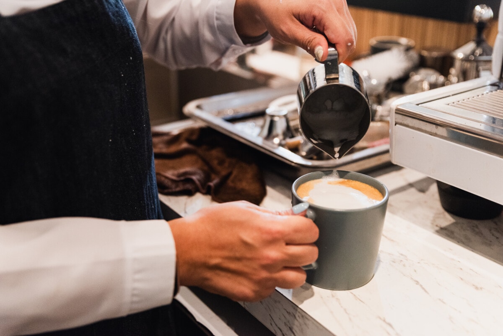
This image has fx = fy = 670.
(1) Which object has the greater depth, the stainless steel milk pitcher at (333, 106) or the brown cloth towel at (207, 165)?
Solution: brown cloth towel
(2) What distance is the gray ceramic mug at (345, 237) from the camera at? I need it in m. Round it.
Solution: 0.57
(3) Need to know how much deeper the point at (403, 152) is than the point at (95, 145). I need it in m. Round it.
Solution: 0.10
(4) depth from camera for the point at (121, 198)
I need it in m. Round it.
Solution: 0.61
(5) What's the straight distance from the brown cloth towel at (207, 165) over to the stainless steel milk pitcher at (333, 106)? I need it in m. Round it.
Solution: 0.26
(6) i need the depth for the point at (60, 76)
I need it in m. Round it.
Solution: 0.55
(7) How far is the point at (60, 76) to the gray ceramic mug at (345, 237)? I need it in m. Round it.
Solution: 0.27
